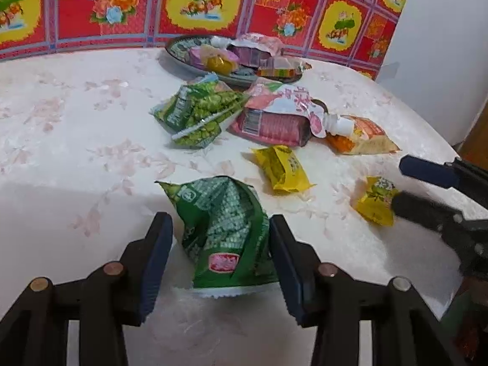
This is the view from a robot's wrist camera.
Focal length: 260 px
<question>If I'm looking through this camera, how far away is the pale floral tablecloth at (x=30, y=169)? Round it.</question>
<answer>In this image, the depth of the pale floral tablecloth is roughly 0.14 meters.</answer>
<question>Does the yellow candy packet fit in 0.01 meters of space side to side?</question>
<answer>Nope</answer>
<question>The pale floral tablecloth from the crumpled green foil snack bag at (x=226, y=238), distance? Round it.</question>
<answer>The segment joining the pale floral tablecloth and the crumpled green foil snack bag has a length of 0.13 meters.</answer>
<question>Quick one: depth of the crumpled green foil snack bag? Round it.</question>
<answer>The z-distance from the camera to the crumpled green foil snack bag is 0.10 meters.</answer>
